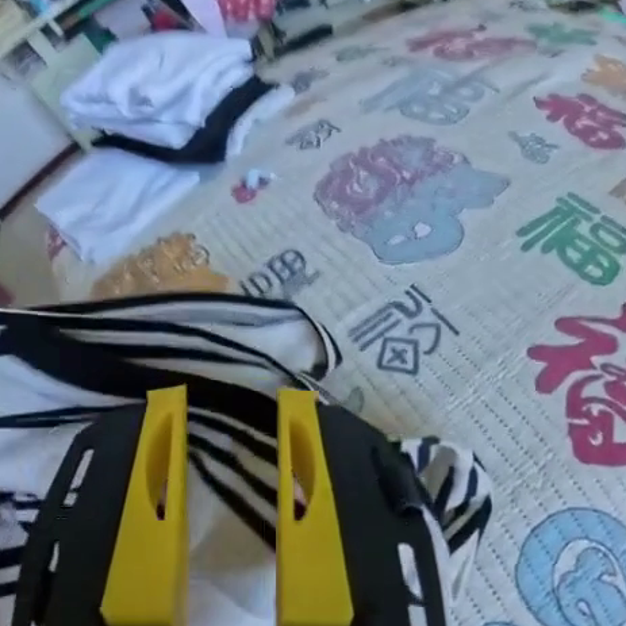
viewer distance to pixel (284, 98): 570 millimeters
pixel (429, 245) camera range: 329 millimeters
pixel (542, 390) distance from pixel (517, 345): 36 millimeters
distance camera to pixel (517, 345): 252 millimeters
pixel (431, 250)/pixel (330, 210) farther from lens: pixel (330, 210)
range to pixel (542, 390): 229 millimeters
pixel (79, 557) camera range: 51 millimeters
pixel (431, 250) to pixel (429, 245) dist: 7 millimeters
